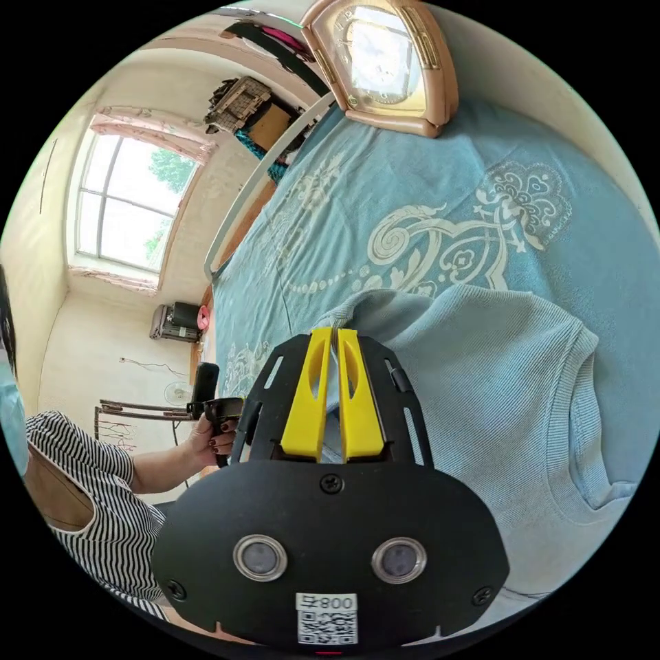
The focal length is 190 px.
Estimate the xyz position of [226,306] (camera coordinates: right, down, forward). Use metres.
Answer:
(-0.369, -0.095, 0.605)

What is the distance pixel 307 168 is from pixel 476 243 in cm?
48.4

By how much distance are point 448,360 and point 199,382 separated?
364mm

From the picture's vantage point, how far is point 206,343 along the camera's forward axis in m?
2.983

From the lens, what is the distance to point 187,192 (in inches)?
64.03

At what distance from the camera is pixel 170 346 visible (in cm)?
296.4

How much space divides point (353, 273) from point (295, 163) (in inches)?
20.36

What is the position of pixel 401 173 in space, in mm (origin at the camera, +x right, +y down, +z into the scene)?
(102, -240, 218)

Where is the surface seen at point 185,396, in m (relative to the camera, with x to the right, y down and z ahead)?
(-2.504, 1.049, 2.620)

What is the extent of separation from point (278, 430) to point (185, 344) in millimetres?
4303

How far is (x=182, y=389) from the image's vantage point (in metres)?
2.659

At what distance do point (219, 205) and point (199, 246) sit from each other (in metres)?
0.740

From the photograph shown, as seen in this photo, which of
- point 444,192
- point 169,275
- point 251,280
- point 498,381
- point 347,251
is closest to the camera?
point 498,381

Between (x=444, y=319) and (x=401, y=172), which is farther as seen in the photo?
(x=401, y=172)

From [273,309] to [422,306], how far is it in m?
0.294

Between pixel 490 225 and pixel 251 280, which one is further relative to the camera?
pixel 251 280

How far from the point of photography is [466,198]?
0.510ft

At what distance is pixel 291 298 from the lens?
0.345 meters

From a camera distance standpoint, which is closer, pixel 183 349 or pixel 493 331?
pixel 493 331

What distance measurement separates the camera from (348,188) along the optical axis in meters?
0.286

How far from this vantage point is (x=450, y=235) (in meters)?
0.169

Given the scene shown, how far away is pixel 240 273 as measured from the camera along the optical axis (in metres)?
0.566

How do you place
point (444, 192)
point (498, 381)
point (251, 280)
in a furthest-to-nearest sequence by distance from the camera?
point (251, 280) > point (444, 192) > point (498, 381)
